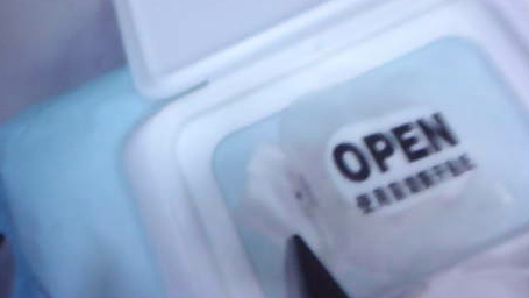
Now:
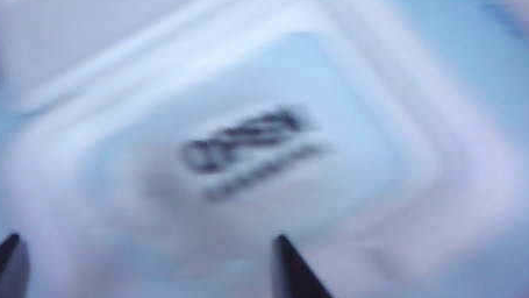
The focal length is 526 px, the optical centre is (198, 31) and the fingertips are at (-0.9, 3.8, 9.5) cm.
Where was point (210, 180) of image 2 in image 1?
[360, 187]
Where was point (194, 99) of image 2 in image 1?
[340, 100]
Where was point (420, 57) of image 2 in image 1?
out of view
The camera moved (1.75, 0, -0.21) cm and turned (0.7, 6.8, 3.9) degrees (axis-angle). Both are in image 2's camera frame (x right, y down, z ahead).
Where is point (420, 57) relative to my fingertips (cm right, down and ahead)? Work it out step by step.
Same point in image 1: out of view, so can't triangulate
Depth by eye: about 14.0 cm
Right of the camera = (x - centre x) * depth / focal length = (420 - 198) * 14.0 / 526 = 5.9 cm
Down from the camera = (y - centre y) * depth / focal length = (57 - 31) * 14.0 / 526 = 0.7 cm
From the fingertips = (right, down, depth) - fingertips = (5.9, 0.7, 14.0) - (-0.9, 3.8, 9.5) = (6.8, -3.1, 4.5) cm
Between the fingers? no
